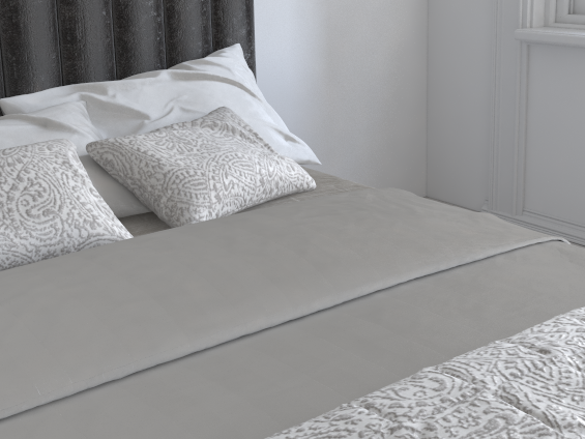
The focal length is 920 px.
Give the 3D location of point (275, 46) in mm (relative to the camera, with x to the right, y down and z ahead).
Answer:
(-66, -689, 3610)

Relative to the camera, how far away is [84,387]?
138 cm

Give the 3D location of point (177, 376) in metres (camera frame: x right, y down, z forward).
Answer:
(-0.17, 0.24, 1.41)

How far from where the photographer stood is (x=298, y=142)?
2.76 metres

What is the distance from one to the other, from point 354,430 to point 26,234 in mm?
998

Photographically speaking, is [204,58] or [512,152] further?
[512,152]

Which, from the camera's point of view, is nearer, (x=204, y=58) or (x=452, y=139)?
(x=204, y=58)

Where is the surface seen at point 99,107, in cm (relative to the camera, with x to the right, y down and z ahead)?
(-54, -32, 257)

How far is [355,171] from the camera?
401cm

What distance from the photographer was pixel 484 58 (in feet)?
12.6

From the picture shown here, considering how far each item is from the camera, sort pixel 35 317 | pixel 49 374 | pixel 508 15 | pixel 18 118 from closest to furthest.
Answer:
pixel 49 374, pixel 35 317, pixel 18 118, pixel 508 15

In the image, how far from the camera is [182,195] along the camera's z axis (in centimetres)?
212

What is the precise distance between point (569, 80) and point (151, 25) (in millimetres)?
1689

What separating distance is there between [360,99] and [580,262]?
2.19 m

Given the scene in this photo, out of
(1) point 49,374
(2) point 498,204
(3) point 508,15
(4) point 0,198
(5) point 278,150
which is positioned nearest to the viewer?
(1) point 49,374

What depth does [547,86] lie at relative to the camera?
360cm

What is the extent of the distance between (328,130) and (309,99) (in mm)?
177

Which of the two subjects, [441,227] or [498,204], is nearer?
[441,227]

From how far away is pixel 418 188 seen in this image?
4262 millimetres

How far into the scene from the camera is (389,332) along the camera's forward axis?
151cm

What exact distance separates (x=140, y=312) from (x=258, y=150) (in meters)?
0.95

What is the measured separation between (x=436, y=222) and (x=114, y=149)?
2.56 ft

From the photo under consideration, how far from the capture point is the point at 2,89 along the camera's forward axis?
2519 millimetres
